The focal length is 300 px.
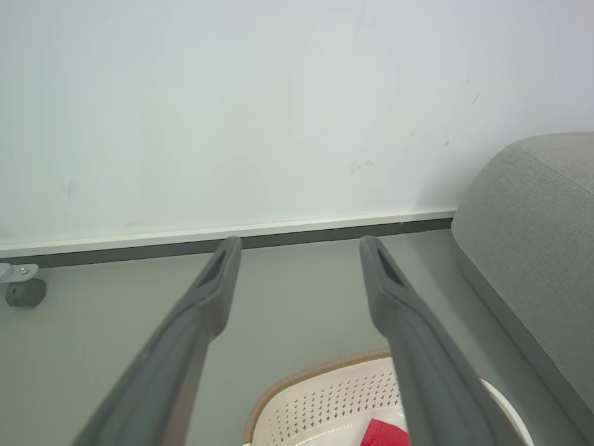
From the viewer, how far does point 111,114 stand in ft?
1.631

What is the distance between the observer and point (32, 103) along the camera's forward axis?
464mm

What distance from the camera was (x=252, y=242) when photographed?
73.2cm

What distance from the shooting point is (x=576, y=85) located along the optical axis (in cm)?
62.0

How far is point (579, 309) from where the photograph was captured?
1.270ft

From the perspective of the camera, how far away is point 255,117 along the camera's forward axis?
1.795 feet

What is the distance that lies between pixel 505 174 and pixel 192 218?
1.999 feet

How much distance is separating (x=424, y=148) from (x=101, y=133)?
628 millimetres

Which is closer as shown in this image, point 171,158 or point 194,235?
point 171,158

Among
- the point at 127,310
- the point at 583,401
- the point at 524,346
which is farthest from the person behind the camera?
the point at 127,310

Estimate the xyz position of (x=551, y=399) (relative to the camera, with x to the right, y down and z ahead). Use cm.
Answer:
(43.4, 29.9, 47.2)

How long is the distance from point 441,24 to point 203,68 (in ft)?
1.322

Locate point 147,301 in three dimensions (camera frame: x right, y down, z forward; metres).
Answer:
(-0.308, 0.162, 0.612)

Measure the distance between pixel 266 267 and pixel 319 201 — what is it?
0.197 meters

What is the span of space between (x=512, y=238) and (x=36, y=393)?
0.826 m

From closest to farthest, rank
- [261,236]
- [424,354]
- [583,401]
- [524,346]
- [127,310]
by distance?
[424,354] < [583,401] < [524,346] < [127,310] < [261,236]

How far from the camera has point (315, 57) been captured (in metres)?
0.505

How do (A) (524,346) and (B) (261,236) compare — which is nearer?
(A) (524,346)

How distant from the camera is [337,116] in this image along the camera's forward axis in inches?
22.64

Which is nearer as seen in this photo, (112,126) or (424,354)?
(424,354)

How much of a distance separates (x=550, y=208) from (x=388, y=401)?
381 mm

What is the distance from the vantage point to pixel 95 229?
2.045 feet

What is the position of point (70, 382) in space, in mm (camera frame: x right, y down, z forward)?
(-379, 267, 476)
